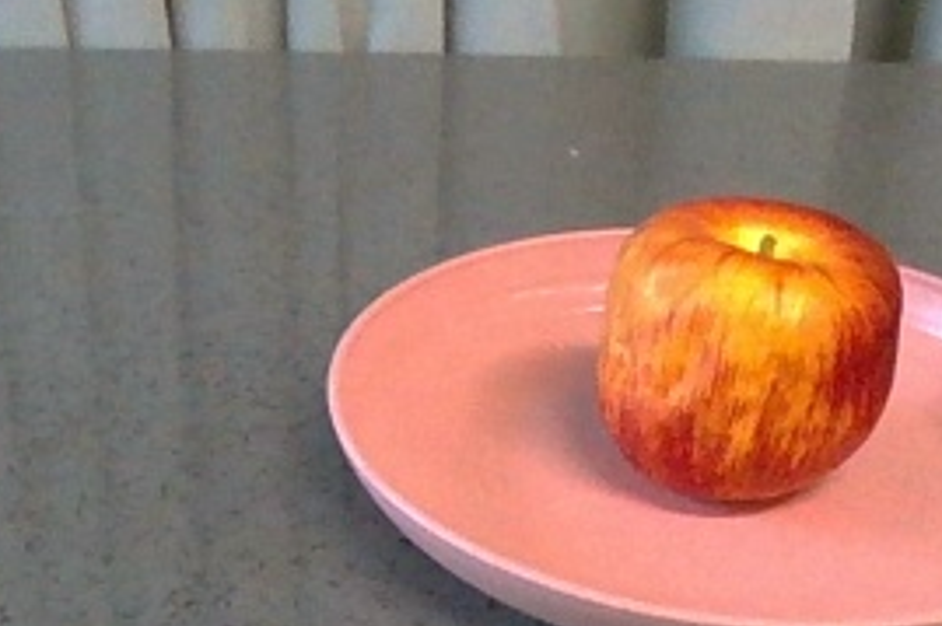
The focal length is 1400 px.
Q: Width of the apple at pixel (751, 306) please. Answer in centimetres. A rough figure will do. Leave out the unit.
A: 6
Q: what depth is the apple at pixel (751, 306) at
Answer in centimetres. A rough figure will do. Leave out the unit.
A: 30
